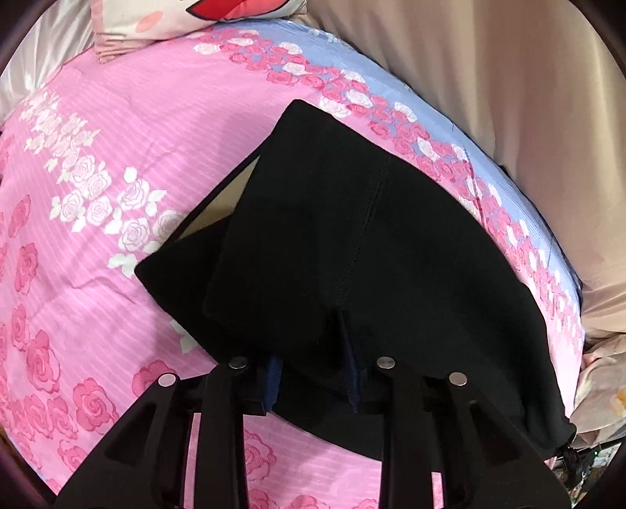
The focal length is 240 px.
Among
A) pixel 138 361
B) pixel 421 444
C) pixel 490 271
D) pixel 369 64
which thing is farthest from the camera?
pixel 369 64

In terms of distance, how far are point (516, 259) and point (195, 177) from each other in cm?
39.6

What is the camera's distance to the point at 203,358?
0.109 metres

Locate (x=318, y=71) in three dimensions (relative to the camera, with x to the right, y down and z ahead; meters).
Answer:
(0.009, -0.236, 0.244)

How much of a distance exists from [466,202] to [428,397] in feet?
0.853

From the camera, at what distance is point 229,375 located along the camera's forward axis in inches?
2.69

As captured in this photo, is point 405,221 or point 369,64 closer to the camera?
point 405,221

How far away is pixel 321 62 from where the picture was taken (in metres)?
0.258

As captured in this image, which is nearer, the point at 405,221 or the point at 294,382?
the point at 294,382

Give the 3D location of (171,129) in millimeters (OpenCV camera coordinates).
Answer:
(-111, -100, 148)

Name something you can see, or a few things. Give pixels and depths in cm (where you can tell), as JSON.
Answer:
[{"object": "black pants", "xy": [352, 243]}, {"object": "pink rose-print bedsheet", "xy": [117, 176], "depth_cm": 12.2}]

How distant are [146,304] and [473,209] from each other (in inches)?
12.98

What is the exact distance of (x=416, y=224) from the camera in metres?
0.155

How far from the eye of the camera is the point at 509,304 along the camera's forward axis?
15.6 centimetres

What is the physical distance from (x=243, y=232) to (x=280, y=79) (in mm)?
211

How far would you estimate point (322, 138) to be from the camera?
13.5cm

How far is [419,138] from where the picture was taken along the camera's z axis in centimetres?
25.7

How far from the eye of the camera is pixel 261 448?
0.100 m
